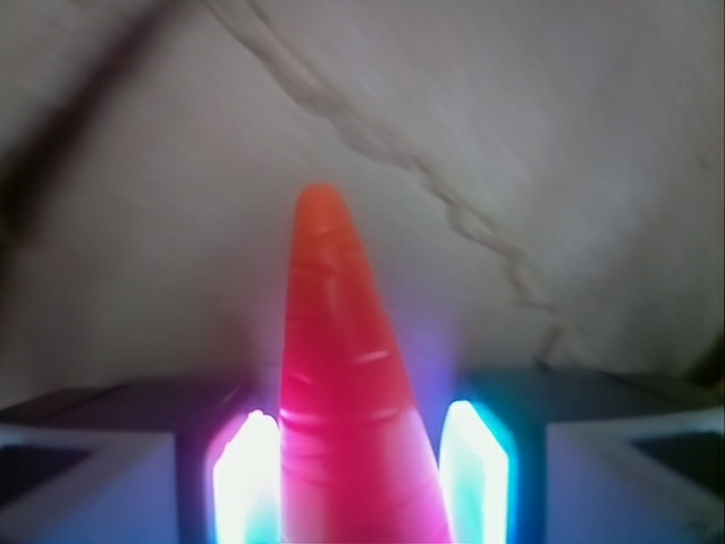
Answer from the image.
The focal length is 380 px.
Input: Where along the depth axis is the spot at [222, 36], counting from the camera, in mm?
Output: 61 mm
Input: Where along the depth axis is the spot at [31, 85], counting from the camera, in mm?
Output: 56 mm
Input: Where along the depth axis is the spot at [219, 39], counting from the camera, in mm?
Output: 61 mm
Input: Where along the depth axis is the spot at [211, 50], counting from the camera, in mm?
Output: 61 mm
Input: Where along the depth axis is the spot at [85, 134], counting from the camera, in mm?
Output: 59 mm
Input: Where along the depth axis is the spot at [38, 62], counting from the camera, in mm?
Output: 56 mm
